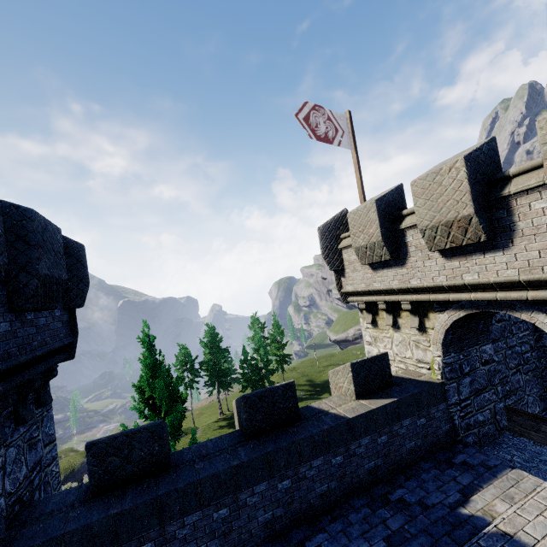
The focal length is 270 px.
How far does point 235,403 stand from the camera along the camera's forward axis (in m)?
6.87

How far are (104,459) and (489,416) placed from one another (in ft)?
32.8

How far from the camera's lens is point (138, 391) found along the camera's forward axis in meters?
11.6

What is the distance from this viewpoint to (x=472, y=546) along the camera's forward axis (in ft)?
12.4

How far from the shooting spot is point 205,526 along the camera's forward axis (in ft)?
16.6

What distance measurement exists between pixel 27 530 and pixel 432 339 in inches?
373

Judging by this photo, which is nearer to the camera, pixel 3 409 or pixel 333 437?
pixel 3 409

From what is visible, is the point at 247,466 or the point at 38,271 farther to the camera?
the point at 247,466

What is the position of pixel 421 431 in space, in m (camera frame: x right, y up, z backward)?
(3.87, -4.11, -7.13)

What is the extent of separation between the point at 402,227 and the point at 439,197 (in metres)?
1.63

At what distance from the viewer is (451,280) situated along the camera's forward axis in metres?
6.65

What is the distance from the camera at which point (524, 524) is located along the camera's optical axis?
3.97m

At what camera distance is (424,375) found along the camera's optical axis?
8.14 metres

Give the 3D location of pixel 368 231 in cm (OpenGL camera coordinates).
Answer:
(290, 129, -833)

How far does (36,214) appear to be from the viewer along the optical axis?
495 cm

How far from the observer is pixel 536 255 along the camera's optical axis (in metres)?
5.12

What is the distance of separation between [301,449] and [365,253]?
5780mm

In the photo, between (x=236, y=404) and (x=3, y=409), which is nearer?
(x=3, y=409)

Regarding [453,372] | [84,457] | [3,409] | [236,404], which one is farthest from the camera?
[84,457]

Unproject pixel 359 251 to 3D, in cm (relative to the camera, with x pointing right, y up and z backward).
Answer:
(281, 71, -895)

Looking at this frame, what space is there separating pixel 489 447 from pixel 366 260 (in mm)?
6319

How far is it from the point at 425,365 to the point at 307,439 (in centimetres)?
456

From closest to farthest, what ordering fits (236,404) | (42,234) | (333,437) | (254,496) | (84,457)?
(42,234) < (254,496) < (333,437) < (236,404) < (84,457)
